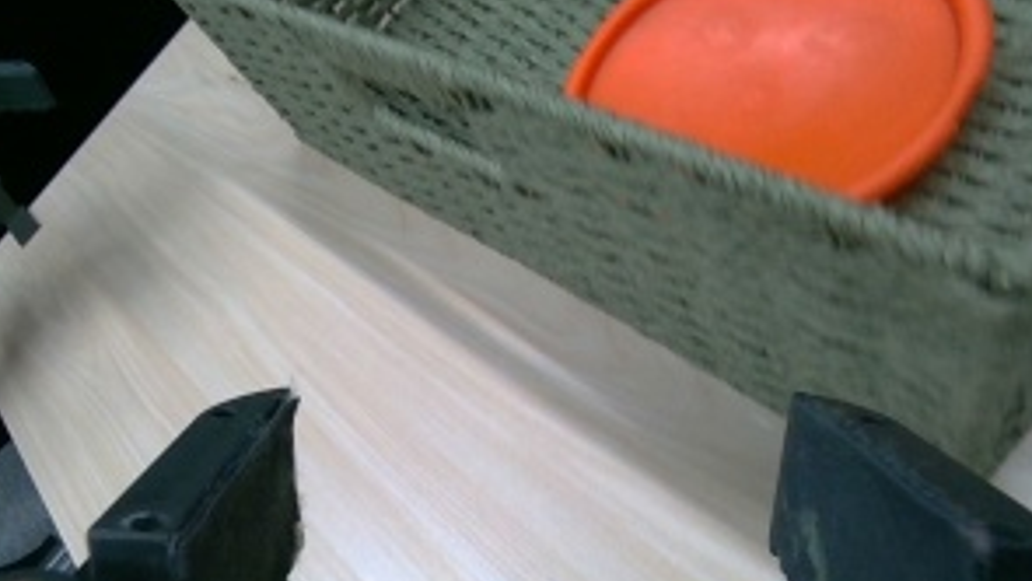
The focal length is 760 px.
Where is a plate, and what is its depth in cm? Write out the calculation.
Position in the image: (788, 57)
Edge pixels: (568, 82), (981, 82)
Apparent size = 981 - 568 = 413 px
True size ≈ 14.6 cm
Distance from the camera = focal length * true size / apparent size = 760 * 14.6 / 413 = 26.9 cm
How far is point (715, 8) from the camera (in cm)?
30.5
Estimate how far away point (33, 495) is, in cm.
157.8
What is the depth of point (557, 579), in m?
0.261
